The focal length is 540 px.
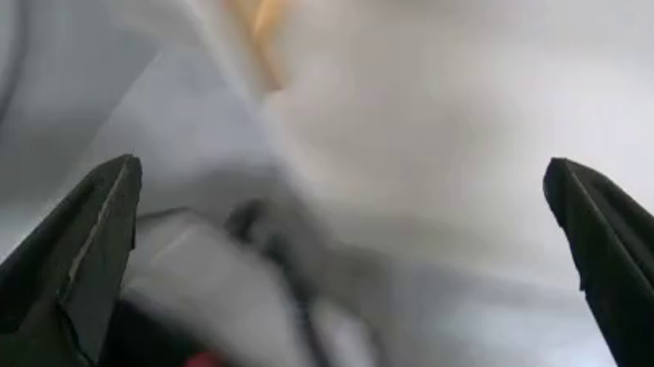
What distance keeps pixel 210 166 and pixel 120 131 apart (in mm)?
177

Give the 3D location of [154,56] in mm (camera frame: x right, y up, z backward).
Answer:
(-291, 214, -895)

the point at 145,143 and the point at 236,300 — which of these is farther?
the point at 145,143

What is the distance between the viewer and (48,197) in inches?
34.29

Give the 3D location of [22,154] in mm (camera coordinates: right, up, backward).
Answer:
(-453, 43, -777)

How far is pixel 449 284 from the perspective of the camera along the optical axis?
74.3 centimetres

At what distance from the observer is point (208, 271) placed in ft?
1.84

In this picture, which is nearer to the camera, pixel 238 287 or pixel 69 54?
pixel 238 287

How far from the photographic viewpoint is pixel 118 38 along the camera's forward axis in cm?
80.8

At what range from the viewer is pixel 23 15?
0.66 metres

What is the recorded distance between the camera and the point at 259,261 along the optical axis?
0.56 meters

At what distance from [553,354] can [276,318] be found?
0.39 metres

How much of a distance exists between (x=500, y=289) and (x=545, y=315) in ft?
0.21

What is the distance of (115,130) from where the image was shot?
2.900 ft

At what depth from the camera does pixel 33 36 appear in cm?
68.6

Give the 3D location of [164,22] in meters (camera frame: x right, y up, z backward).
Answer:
(-0.239, 0.237, -0.780)

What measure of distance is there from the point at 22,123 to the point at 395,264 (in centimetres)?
56.9

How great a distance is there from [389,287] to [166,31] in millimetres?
514

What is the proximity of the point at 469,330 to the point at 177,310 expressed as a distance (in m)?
0.39

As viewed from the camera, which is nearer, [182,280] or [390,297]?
[182,280]

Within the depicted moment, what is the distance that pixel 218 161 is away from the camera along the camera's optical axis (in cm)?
84.1
